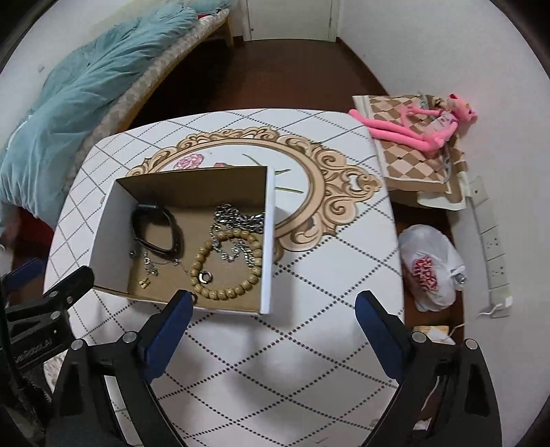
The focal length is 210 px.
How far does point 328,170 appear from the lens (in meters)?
0.26

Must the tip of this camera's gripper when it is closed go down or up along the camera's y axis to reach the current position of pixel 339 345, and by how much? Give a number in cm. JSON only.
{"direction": "down", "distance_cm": 7.4}

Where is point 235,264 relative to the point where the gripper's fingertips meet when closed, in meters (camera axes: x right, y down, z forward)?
(-0.040, -0.005, 0.085)

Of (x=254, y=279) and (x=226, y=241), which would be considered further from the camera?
(x=226, y=241)

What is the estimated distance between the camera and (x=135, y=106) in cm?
46.6

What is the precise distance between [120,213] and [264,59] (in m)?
1.70

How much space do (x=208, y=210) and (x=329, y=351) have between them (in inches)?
7.89

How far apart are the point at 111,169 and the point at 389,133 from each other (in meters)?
0.75

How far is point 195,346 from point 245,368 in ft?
0.18

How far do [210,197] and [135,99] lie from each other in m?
0.56

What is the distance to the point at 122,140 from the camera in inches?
12.21

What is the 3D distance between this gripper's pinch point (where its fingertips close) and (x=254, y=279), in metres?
0.08

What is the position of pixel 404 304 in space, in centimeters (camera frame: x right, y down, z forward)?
(43.6, 23.7, 58.1)

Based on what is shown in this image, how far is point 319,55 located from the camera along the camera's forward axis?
1.27 metres

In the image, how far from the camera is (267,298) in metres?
0.13

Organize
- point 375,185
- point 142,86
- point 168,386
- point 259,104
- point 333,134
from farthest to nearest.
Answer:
point 259,104, point 142,86, point 333,134, point 375,185, point 168,386

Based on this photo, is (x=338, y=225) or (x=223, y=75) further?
(x=223, y=75)

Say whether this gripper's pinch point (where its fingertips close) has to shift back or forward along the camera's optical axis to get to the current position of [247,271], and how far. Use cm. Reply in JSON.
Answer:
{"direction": "forward", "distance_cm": 8.1}

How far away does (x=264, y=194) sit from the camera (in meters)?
0.21

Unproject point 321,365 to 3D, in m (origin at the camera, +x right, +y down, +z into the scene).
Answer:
(0.047, 0.128, 0.174)

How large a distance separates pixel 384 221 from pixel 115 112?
0.67 meters

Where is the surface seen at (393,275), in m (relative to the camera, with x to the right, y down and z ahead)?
(0.131, 0.046, 0.203)

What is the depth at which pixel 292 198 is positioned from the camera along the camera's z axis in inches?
9.52

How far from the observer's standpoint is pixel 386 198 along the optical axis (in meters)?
0.24

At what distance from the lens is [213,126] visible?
297 mm

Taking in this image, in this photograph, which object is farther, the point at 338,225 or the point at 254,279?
the point at 338,225

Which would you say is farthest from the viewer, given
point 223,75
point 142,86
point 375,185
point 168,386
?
point 223,75
